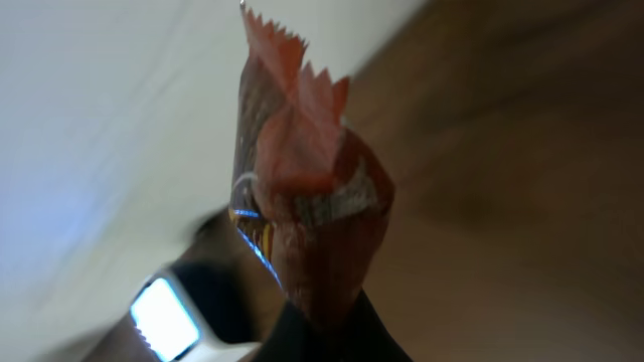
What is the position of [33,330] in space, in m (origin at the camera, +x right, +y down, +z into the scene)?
(-0.452, 0.239, 0.513)

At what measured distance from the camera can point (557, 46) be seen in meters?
0.20

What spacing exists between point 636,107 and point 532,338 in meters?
0.14

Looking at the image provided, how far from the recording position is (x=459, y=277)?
22.8cm

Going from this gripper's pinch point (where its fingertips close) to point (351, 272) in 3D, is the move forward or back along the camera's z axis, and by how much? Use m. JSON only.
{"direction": "back", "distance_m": 0.023}

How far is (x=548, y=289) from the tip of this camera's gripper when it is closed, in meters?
0.17

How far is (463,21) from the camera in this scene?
0.786ft

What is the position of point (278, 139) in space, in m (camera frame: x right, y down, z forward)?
(-0.010, -0.010, 0.078)

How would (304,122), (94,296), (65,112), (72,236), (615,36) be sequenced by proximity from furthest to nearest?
(94,296) > (72,236) > (65,112) > (615,36) > (304,122)

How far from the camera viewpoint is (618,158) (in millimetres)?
180

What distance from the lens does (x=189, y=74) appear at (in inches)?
9.47

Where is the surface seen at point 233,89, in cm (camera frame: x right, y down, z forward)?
(-7.0, -7.4, 27.1)

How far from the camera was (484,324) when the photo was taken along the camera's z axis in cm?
21.6

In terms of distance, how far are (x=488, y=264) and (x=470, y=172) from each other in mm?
64

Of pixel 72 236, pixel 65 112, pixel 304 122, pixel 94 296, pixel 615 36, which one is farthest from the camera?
pixel 94 296

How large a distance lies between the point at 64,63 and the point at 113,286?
0.41 metres

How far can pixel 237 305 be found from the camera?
377 mm

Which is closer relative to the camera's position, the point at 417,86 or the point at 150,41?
the point at 150,41

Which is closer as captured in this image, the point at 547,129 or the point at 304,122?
the point at 304,122

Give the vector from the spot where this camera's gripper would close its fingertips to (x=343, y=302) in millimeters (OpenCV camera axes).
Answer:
(6, -8, -25)

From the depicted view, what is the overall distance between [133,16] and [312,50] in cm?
13.0

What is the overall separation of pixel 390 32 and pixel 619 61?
15.6 cm

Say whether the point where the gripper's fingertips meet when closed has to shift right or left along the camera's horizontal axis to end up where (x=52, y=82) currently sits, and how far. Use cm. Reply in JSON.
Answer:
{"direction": "left", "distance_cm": 16.9}

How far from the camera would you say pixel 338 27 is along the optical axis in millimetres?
261

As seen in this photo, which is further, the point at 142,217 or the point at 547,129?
the point at 142,217

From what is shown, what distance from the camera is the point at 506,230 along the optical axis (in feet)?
0.69

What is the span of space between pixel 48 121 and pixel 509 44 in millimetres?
322
